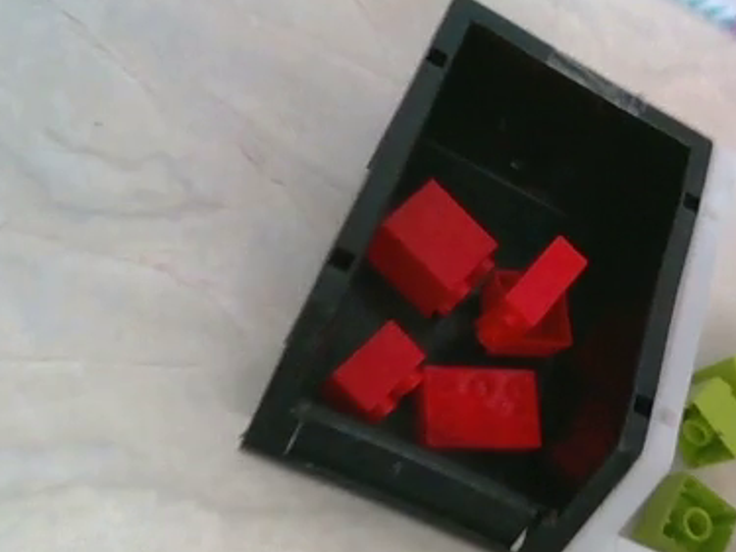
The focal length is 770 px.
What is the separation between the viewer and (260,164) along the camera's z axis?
1.110ft

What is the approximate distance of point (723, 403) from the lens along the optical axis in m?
0.311

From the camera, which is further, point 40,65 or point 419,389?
point 40,65

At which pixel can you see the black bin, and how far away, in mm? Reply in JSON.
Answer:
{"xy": [397, 484], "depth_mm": 263}

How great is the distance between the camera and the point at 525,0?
0.416 meters

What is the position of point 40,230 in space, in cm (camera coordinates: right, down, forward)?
(-12.1, -1.6, 30.4)

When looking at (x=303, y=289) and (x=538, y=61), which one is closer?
(x=538, y=61)

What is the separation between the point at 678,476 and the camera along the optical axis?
0.305 meters

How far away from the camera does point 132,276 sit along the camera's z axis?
1.004 ft

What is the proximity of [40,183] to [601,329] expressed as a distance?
226 mm

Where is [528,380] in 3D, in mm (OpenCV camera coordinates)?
(65, 42, 303)

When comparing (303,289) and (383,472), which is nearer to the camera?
(383,472)

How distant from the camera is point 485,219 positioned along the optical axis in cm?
35.2

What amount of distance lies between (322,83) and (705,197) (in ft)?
0.575

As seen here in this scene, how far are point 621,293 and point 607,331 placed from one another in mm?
17

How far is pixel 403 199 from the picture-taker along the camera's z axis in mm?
340

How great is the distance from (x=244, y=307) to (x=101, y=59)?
0.120 metres

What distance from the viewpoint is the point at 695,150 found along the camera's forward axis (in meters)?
0.299
